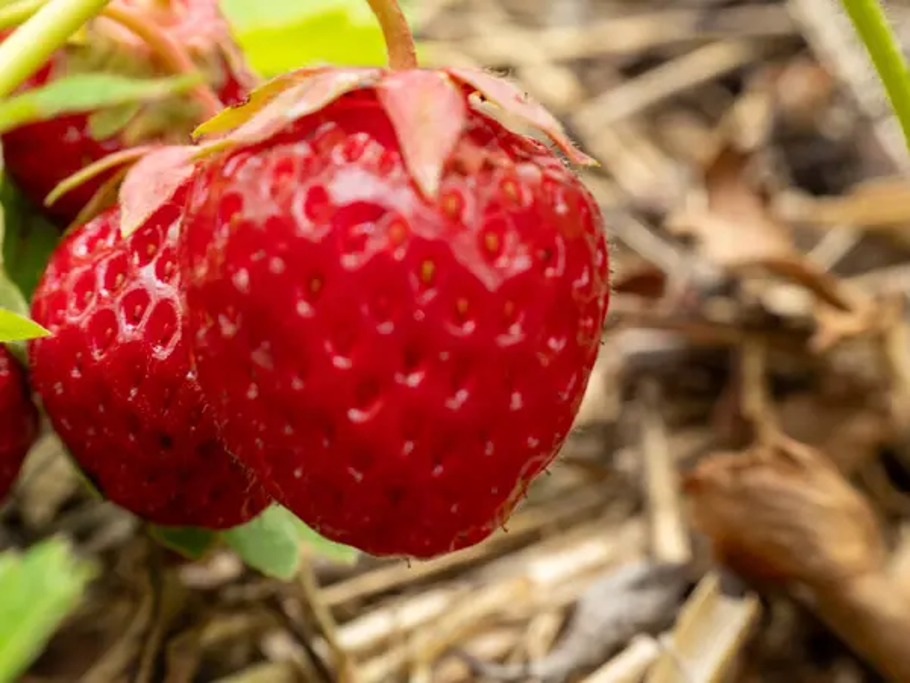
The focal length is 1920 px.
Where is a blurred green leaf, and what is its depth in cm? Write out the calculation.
Location: (281, 544)
Edges: (223, 536), (355, 553)
Size in the image = √((355 − 223)² + (553 − 536)²) = 133 px
Physical size ≈ 1.3 cm
Depth = focal length × physical size ÷ size in the image = 1920 × 1.3 ÷ 133 = 18.8 cm
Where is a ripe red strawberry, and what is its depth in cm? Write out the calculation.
Location: (390, 301)
Edges: (358, 73), (431, 551)
Size in the image = √((431 − 358)² + (551 − 73)²) = 484 px
Physical size ≈ 3.7 cm
Depth = focal length × physical size ÷ size in the image = 1920 × 3.7 ÷ 484 = 14.7 cm
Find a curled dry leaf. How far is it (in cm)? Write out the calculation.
Location: (784, 515)
Edges: (687, 478), (883, 554)
Size in the image = √((883 − 687)² + (554 − 478)²) = 210 px
Physical size ≈ 2.3 cm
Depth = focal length × physical size ÷ size in the image = 1920 × 2.3 ÷ 210 = 21.0 cm
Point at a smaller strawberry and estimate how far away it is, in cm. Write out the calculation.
Location: (134, 375)
Edges: (82, 226), (182, 524)
Size in the image = √((182 − 82)² + (524 − 226)²) = 314 px
Physical size ≈ 2.8 cm
Depth = focal length × physical size ÷ size in the image = 1920 × 2.8 ÷ 314 = 17.1 cm
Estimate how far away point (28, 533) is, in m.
0.214
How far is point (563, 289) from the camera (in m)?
0.149
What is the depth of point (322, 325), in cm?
14.5
